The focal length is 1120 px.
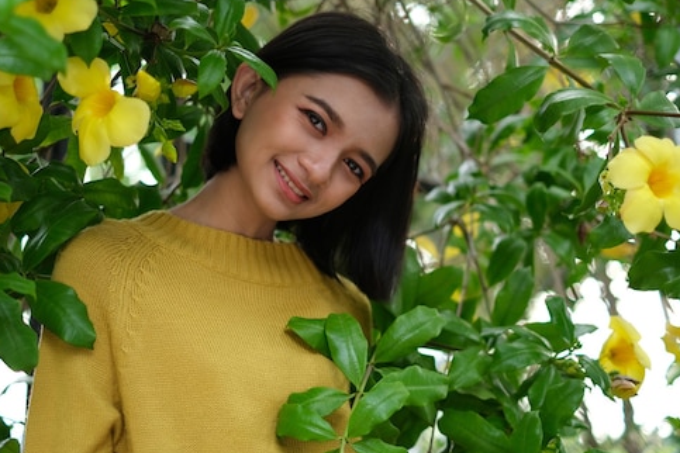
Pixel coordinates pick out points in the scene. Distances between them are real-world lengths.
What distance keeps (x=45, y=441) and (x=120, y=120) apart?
1.27 feet

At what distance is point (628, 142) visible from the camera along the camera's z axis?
4.28 ft

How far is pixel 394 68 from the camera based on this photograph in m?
1.41

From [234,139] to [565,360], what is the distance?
50 cm

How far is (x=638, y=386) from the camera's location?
1425 millimetres

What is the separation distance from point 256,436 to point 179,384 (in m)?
0.11

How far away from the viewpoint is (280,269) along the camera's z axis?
143cm

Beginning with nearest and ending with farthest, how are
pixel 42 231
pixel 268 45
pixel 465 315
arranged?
pixel 42 231, pixel 268 45, pixel 465 315

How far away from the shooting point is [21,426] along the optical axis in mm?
1500

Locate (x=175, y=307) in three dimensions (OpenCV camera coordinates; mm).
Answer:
(-190, 93, 1290)

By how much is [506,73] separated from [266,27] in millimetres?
874

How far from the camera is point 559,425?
1.36 metres

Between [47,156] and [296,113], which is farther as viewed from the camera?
[47,156]

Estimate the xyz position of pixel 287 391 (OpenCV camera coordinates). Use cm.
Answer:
(-6, 19, 131)

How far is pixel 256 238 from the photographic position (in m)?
1.43

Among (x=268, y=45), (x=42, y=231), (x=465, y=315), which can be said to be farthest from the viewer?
(x=465, y=315)

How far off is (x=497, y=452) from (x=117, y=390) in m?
0.46

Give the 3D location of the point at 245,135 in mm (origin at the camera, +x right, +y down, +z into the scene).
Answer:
(-114, -109, 1343)

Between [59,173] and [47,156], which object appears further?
[47,156]

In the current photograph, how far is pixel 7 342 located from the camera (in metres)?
1.04

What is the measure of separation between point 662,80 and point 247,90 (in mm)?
962

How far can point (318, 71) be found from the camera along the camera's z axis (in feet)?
4.43
